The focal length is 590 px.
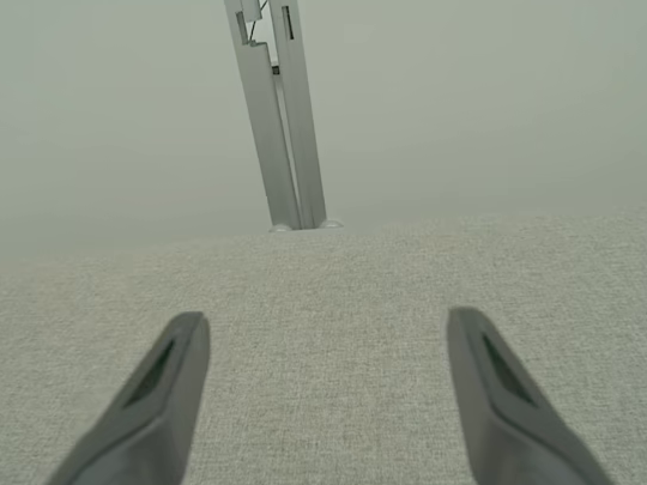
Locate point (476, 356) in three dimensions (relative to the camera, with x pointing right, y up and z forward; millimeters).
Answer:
(24, -18, 94)

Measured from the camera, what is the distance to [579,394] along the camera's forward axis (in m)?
0.26

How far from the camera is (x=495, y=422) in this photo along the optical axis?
0.08 m

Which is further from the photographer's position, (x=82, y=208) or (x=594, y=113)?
(x=82, y=208)

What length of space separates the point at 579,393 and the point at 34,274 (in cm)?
39.5

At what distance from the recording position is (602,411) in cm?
25.3

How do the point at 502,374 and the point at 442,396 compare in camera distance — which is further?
the point at 442,396

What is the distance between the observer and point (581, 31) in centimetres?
65.3

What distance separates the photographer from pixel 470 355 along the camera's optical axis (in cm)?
9.5

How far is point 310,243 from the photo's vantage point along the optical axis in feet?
1.46

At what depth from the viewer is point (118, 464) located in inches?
2.94

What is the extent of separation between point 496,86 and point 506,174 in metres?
0.11

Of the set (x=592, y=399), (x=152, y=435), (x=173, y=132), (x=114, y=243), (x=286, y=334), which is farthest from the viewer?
(x=114, y=243)

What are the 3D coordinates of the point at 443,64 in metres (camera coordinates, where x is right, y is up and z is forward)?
(0.134, 0.199, 0.681)

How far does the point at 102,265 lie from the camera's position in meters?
0.45

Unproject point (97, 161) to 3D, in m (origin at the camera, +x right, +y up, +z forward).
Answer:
(-0.297, 0.107, 0.775)

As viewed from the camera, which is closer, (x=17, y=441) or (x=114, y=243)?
(x=17, y=441)

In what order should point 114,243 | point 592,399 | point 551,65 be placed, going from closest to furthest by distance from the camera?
point 592,399 → point 551,65 → point 114,243

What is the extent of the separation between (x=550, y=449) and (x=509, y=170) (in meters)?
0.69

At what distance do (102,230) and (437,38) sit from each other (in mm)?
507

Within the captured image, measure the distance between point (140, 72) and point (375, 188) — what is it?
320mm

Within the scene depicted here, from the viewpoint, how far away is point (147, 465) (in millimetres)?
80

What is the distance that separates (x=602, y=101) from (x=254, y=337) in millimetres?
541
